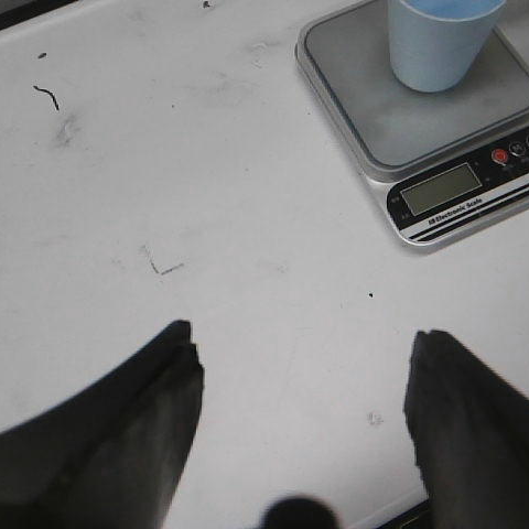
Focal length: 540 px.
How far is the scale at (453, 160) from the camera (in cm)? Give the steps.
Actual span ~ 14.4 cm
Edge pixels: (354, 152), (520, 59)
Apparent span = sqrt((520 - 354)**2 + (152 - 59)**2) = 190 px
Depth = focal length * actual span / apparent span = 540 * 14.4 / 190 = 40.9 cm
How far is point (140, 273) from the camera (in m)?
0.386
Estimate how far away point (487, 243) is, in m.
0.385
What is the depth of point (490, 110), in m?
0.388
